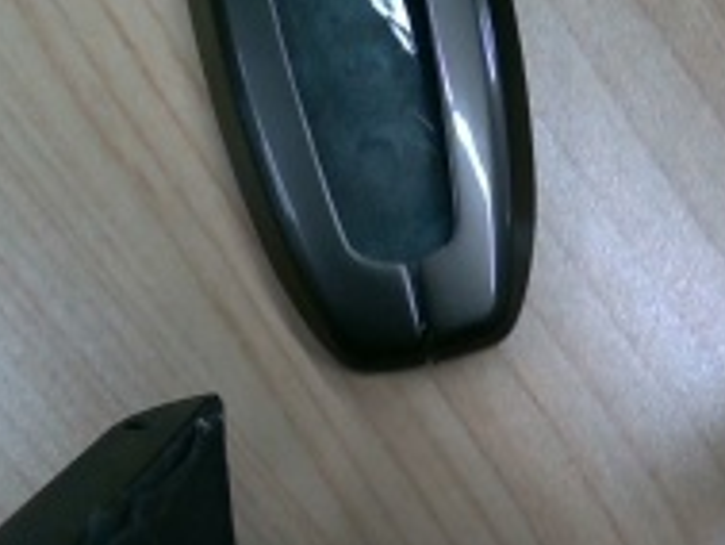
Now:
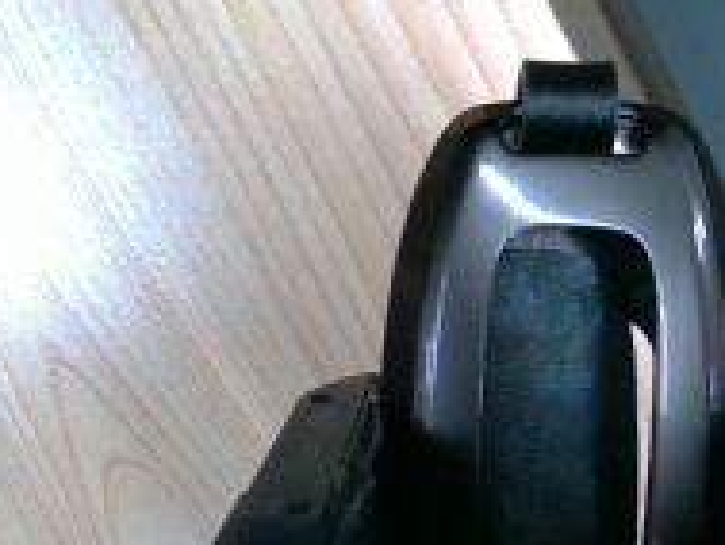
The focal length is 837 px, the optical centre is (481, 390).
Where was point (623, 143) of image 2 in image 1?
moved
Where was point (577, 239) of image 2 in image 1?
moved
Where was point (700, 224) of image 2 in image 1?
moved
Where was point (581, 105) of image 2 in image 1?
out of view
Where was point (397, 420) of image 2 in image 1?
on the gripper
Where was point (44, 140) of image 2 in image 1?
out of view
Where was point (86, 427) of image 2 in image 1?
out of view
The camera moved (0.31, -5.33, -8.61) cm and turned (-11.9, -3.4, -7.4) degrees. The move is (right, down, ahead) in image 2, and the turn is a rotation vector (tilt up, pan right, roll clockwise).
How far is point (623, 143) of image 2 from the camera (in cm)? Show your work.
Same point in image 1: it moved, so can't triangulate
Depth by eye ≈ 8.8 cm
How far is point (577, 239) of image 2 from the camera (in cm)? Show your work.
Same point in image 1: it moved, so can't triangulate
Depth by eye ≈ 9.1 cm
